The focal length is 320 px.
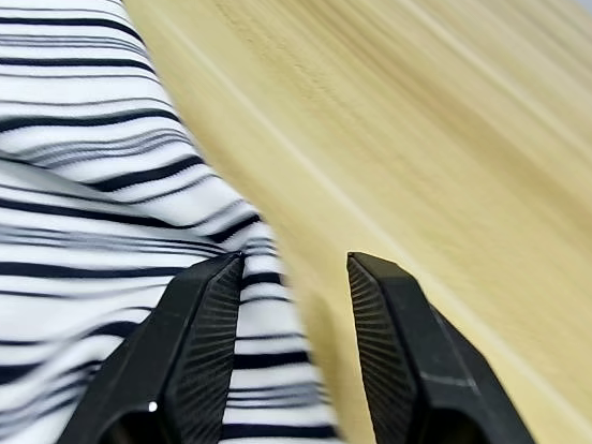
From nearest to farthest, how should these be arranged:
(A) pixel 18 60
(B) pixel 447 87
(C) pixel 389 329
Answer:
(C) pixel 389 329, (A) pixel 18 60, (B) pixel 447 87

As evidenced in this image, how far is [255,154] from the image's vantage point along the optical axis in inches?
4.98

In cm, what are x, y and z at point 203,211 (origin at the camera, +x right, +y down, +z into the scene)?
(-2.8, -0.3, 10.0)

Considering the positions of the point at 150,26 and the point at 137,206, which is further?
the point at 150,26

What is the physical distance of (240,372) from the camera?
82 mm

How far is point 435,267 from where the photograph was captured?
0.410 feet

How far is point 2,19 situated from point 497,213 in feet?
0.70

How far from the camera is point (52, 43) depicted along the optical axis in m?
0.12

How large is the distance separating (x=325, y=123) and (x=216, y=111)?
0.160 ft

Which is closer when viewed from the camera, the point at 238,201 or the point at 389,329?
the point at 389,329

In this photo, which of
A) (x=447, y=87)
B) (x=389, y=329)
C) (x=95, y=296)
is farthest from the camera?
(x=447, y=87)

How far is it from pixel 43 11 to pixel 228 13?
81mm

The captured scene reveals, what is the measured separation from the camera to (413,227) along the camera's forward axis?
0.13 m

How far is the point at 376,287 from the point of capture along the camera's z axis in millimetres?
71

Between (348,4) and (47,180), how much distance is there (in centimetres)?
21.0

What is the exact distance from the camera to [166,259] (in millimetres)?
93

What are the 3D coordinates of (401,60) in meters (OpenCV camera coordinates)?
(0.065, -0.099, 0.205)

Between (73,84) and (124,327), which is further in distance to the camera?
(73,84)

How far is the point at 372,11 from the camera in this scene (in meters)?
0.23

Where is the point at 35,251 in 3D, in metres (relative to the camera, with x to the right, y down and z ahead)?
(-0.066, 0.008, 0.083)

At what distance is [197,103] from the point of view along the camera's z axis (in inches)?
5.14

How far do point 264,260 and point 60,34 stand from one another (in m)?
0.11

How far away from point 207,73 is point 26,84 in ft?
0.21
